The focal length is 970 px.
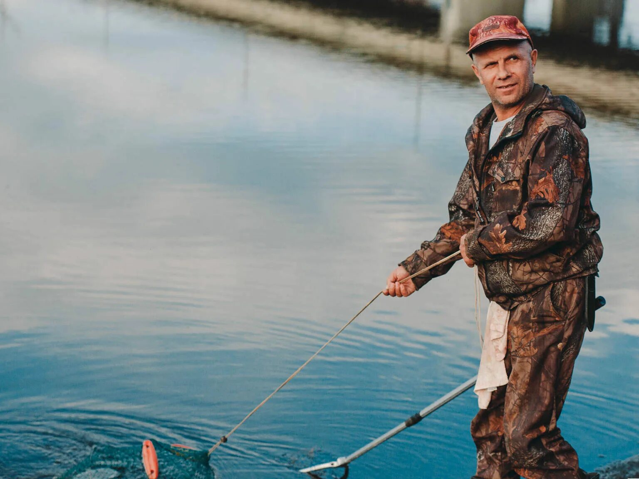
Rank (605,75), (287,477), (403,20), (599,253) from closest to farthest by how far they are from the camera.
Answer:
(599,253) → (287,477) → (605,75) → (403,20)

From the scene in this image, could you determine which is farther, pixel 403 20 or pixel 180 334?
pixel 403 20

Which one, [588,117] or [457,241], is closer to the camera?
[457,241]

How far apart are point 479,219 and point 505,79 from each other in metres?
0.51

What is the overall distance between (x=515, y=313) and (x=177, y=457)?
5.44 feet

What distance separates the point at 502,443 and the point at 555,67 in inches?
658

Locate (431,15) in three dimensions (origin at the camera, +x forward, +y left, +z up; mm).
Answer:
(24466, -2826, 5646)

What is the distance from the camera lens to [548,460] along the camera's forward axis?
3.18 meters

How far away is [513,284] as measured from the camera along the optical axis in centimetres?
320

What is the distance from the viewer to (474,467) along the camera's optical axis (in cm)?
425

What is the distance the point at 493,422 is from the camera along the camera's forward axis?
11.2 ft

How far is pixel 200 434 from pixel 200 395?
0.41m

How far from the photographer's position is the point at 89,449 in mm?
4347

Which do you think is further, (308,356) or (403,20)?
(403,20)

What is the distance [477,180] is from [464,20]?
71.8 ft

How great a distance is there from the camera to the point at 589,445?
4460 mm

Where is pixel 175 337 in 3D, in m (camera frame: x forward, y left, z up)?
(5.69, 0.84, -0.57)

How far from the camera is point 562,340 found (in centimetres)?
315

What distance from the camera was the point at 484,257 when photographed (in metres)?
3.17

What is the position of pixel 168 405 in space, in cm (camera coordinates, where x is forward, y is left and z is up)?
(486, 76, -83)

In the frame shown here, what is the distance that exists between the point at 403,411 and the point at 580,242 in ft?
6.30

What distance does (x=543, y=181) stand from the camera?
3.01 m

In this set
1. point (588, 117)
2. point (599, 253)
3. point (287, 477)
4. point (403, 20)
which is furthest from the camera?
point (403, 20)
